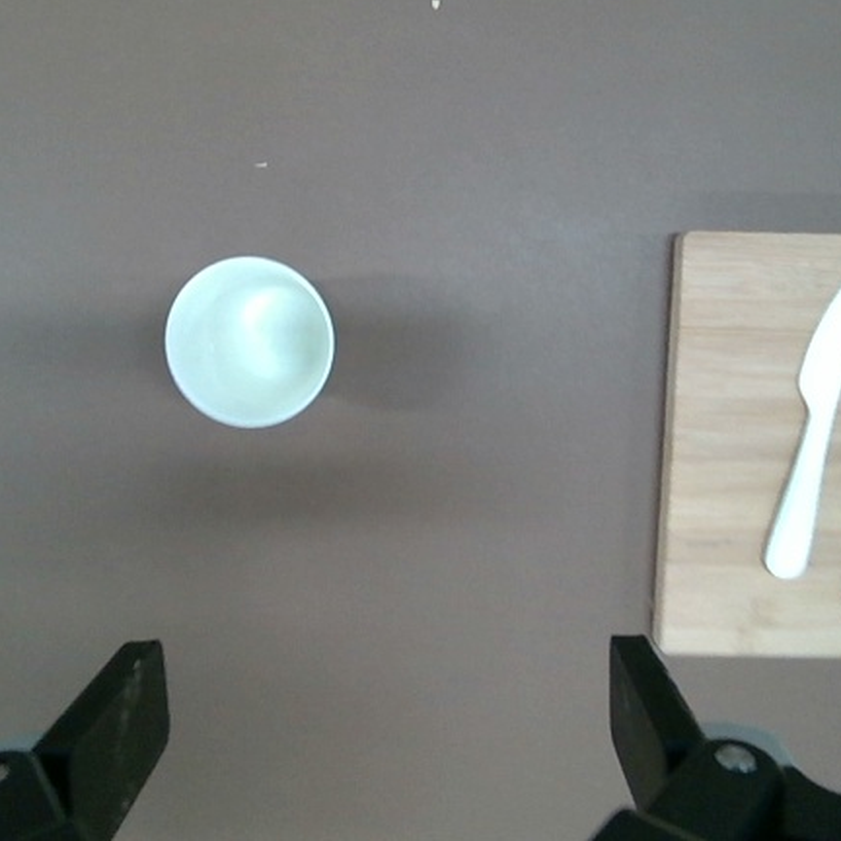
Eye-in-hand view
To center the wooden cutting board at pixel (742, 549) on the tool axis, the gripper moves 7.3 inches to the right and 2.6 inches down.
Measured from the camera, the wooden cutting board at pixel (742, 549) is 16.6 inches away.
